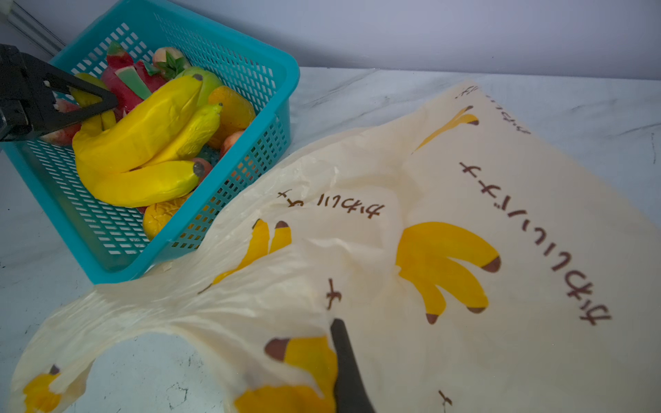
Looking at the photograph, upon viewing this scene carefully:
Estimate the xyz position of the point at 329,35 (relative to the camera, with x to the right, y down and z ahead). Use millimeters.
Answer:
(5, -229, 344)

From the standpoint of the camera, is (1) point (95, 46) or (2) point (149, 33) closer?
(1) point (95, 46)

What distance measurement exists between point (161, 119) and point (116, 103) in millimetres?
118

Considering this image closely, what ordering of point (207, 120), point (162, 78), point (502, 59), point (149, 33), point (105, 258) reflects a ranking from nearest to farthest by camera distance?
point (105, 258), point (207, 120), point (502, 59), point (162, 78), point (149, 33)

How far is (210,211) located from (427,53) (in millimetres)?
347

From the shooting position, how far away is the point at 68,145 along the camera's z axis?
1.090 feet

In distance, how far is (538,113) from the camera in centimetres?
28.4

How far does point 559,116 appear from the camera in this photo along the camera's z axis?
0.912 ft

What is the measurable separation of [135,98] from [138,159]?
118 mm

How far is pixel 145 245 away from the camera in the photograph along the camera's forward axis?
248mm

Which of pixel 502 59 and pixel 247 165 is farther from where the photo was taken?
pixel 502 59

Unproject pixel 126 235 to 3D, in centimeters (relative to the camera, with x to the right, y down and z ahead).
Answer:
(-21.1, 3.5, 24.5)

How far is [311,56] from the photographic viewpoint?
382 millimetres

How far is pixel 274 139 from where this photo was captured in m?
0.276

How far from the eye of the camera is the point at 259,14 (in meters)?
0.345

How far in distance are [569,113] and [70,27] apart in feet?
2.845

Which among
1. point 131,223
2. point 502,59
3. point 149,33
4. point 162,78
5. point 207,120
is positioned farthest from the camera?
point 149,33

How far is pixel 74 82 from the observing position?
24.9cm

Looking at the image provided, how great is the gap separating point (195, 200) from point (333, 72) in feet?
0.917

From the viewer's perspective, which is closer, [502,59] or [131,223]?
[131,223]

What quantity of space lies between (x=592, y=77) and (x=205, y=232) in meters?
0.515

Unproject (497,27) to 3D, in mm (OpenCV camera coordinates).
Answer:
(210, -198, 283)

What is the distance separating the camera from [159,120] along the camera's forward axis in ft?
0.742
